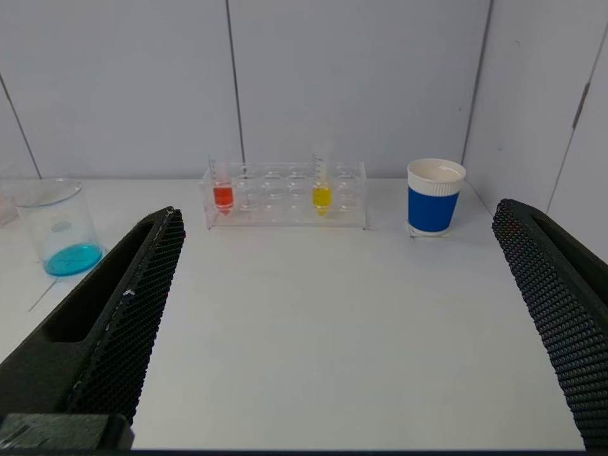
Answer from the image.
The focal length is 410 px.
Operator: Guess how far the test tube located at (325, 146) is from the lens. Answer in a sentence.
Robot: From the viewpoint of this photo, the test tube located at (325, 146) is 73.5 centimeters away.
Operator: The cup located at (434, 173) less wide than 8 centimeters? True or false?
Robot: True.
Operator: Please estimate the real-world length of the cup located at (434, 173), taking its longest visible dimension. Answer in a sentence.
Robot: The length of the cup located at (434, 173) is about 10.8 centimeters.
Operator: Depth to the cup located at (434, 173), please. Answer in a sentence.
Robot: From the viewpoint of this photo, the cup located at (434, 173) is 57.3 centimeters away.
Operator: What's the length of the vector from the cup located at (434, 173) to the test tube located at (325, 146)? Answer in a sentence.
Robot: A straight line from the cup located at (434, 173) to the test tube located at (325, 146) would be 22.9 centimeters long.
